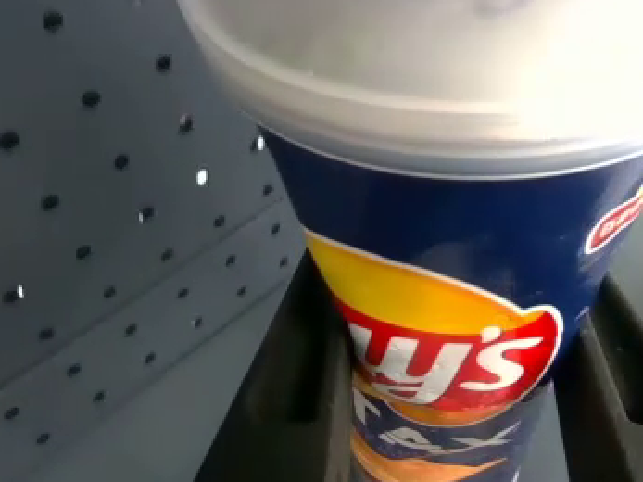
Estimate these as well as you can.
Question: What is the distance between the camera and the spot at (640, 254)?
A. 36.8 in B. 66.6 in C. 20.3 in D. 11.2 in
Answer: D

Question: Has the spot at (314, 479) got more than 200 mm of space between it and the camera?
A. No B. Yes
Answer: A

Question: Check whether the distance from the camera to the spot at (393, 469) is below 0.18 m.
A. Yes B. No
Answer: A

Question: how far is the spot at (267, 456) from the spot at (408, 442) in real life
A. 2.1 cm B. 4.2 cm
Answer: B

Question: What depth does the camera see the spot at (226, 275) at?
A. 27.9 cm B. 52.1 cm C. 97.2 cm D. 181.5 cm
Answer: A

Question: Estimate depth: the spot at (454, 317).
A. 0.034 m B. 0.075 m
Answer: B

